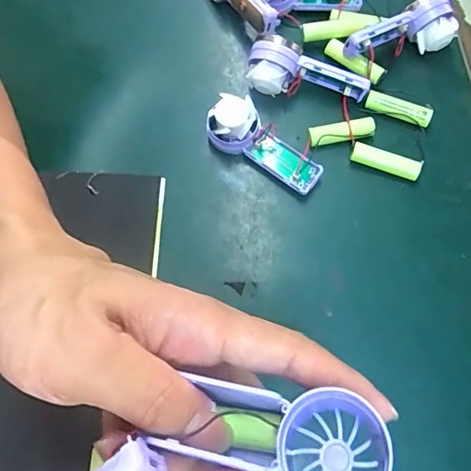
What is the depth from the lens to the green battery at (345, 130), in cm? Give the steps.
Edges: (308, 138), (375, 126)
Physical span parallel to the image plane: about 5.2 cm
Span in the image = sqrt((375 - 308)^2 + (138 - 126)^2) = 68 px
Focal length: about 480 px
Depth = focal length * physical span / span in the image = 480 * 5.2 / 68 = 36.7 cm
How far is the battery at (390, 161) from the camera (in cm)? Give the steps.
Edges: (351, 150), (420, 173)
Physical span parallel to the image plane: about 5.4 cm
Span in the image = sqrt((420 - 351)^2 + (173 - 150)^2) = 73 px
Depth = focal length * physical span / span in the image = 480 * 5.4 / 73 = 35.5 cm
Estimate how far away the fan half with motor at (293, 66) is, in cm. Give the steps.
Edges: (251, 46), (363, 101)
Physical span parallel to the image plane: about 9.7 cm
Span in the image = sqrt((363 - 251)^2 + (101 - 46)^2) = 125 px
Depth = focal length * physical span / span in the image = 480 * 9.7 / 125 = 37.2 cm
